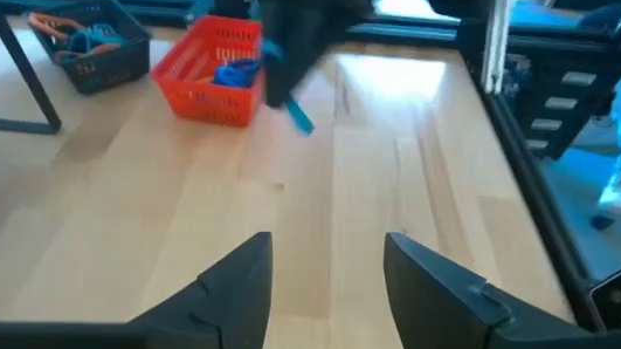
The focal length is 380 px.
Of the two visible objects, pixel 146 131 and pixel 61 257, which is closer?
pixel 61 257

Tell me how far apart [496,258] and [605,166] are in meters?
1.775

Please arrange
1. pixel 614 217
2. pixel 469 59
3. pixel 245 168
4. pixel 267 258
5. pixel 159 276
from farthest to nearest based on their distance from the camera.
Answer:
pixel 614 217 → pixel 469 59 → pixel 245 168 → pixel 159 276 → pixel 267 258

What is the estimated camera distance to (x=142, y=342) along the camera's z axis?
0.034 m

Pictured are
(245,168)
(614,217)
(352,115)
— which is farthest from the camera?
(614,217)

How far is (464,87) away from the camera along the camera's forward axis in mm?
533

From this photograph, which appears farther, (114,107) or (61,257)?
(114,107)

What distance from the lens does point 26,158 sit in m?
0.370

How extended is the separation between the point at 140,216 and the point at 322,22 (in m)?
0.237

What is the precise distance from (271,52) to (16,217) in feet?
0.926

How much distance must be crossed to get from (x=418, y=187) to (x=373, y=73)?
217 mm

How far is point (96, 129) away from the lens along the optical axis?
410 mm

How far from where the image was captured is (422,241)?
0.340 metres

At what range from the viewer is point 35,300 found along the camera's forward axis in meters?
0.271

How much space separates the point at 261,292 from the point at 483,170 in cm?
38.5

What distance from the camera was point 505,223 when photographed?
365 millimetres

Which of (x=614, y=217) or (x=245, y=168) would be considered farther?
(x=614, y=217)

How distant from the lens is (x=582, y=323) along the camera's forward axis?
0.300m

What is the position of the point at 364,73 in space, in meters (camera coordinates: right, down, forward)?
(0.074, -0.141, 0.536)

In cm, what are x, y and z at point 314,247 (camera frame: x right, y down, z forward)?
(0.3, 6.3, 32.6)

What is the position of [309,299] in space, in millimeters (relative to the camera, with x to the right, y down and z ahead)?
(-1, 97, 293)

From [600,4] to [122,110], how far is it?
3.497m

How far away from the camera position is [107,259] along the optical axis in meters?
0.300
